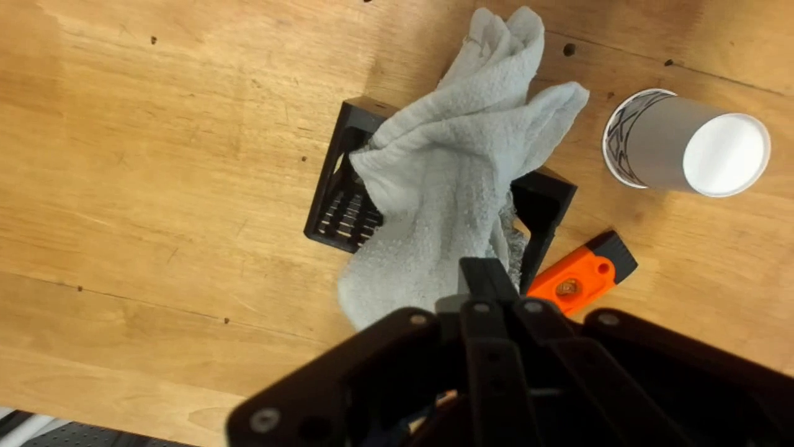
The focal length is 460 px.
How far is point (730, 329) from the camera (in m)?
0.42
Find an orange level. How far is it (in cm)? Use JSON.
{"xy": [591, 270], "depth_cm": 38.3}
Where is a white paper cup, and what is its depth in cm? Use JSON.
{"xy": [682, 146], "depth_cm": 27.9}
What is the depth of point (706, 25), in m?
0.34
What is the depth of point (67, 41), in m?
0.35
